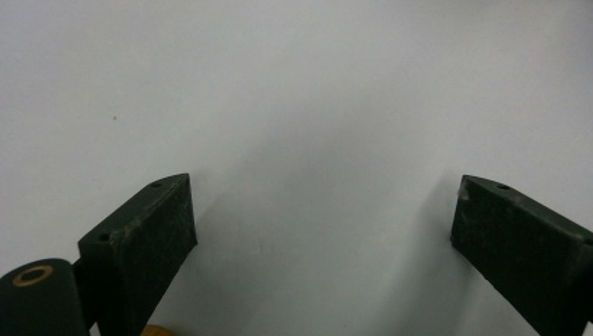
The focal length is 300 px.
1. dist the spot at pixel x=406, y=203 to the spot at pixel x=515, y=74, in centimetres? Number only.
7.8
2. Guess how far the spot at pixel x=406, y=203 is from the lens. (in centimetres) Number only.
10.4
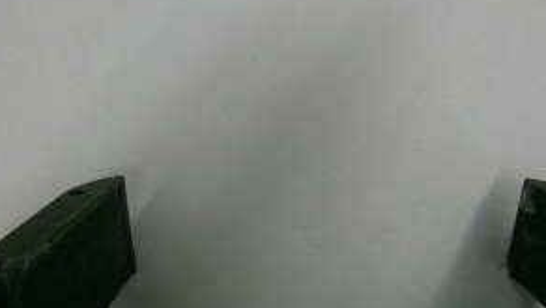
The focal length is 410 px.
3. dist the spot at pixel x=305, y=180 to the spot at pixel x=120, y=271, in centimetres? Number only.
4.7
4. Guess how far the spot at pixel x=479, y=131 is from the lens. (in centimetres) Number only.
10.3
